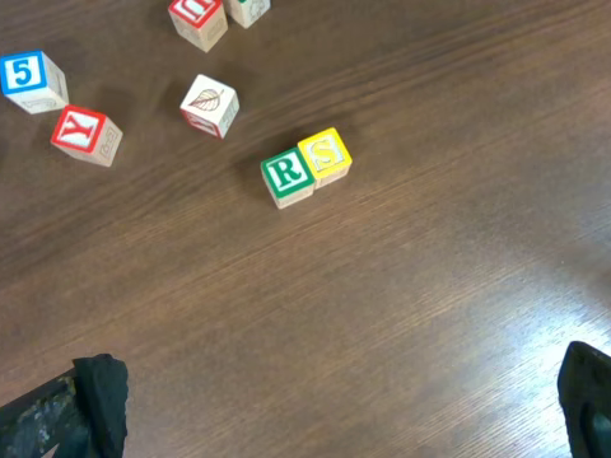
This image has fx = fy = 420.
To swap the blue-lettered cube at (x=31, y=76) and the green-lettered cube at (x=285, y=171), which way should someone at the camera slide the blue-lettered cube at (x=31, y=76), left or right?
right
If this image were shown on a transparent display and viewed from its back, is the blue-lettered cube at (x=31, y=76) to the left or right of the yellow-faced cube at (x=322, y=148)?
right
